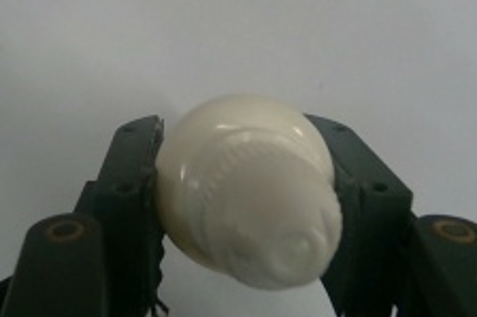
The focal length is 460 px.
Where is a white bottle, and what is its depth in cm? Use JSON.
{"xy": [245, 196], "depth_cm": 7.2}
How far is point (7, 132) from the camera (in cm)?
16.7
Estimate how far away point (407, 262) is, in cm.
7.4
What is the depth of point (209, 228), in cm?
7.3
